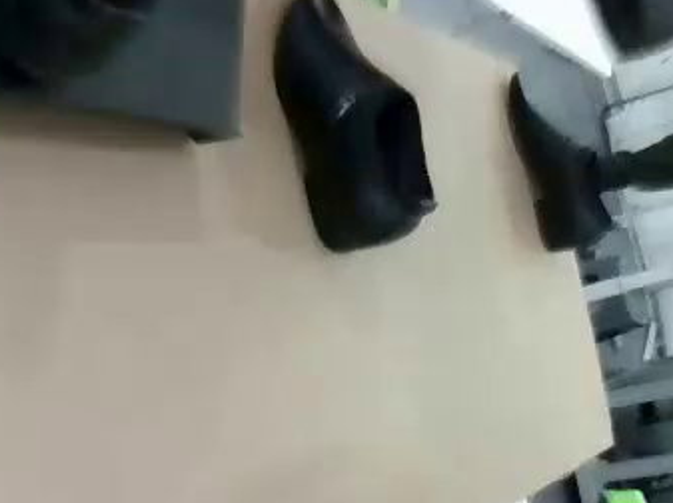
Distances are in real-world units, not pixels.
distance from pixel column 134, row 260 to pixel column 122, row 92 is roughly 119 mm
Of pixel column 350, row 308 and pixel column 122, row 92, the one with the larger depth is pixel column 350, row 308.
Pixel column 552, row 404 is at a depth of 880 mm.
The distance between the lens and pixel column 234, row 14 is 510 mm.
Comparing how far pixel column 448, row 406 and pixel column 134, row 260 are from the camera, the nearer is pixel column 134, row 260.
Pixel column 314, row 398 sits 582 mm from the camera.
